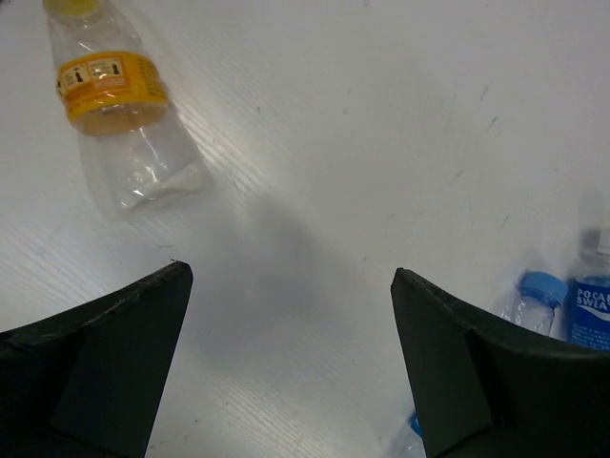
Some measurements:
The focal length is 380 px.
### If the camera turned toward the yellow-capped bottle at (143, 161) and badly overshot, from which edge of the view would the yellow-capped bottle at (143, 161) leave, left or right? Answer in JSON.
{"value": "right"}

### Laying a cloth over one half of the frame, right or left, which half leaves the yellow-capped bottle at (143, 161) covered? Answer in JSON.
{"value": "left"}

